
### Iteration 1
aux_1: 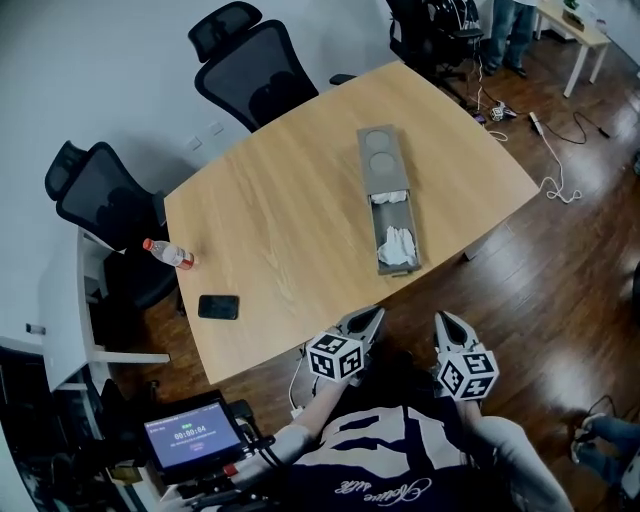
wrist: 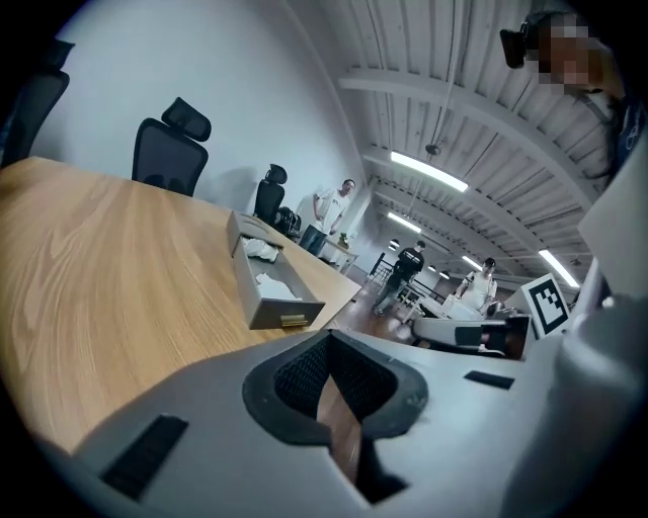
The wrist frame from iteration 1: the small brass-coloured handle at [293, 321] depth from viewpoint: 0.21 metres

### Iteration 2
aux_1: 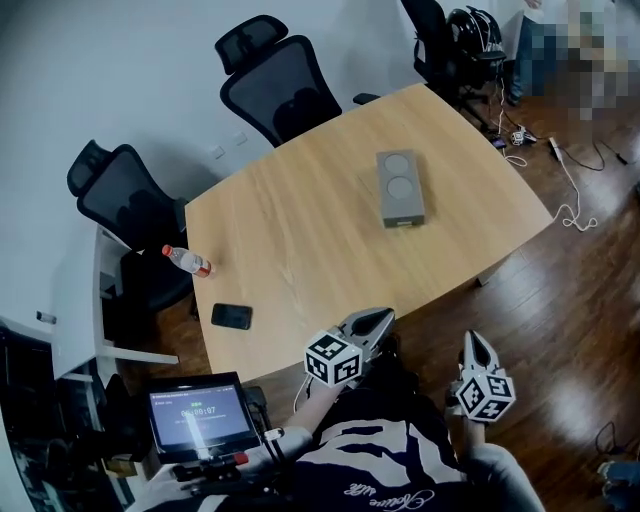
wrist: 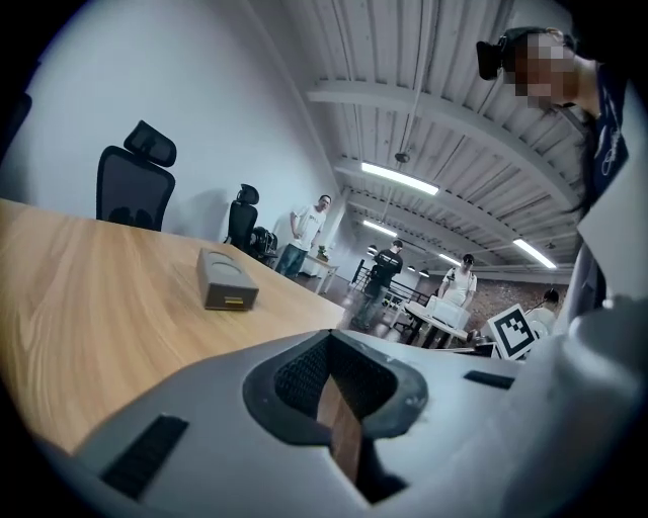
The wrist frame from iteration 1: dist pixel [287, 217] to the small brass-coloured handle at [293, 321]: 1.62 metres
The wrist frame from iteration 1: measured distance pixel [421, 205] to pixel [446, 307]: 3.27 metres
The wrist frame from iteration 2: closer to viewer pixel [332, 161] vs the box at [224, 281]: The box at [224, 281]
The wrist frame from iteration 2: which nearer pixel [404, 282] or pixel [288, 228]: Pixel [288, 228]
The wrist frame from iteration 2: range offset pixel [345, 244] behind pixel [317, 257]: 2.13 metres
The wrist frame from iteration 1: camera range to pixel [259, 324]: 0.18 metres
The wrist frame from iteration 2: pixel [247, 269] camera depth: 0.63 metres
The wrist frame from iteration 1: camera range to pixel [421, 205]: 3.80 metres
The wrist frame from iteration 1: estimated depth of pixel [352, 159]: 2.91 metres
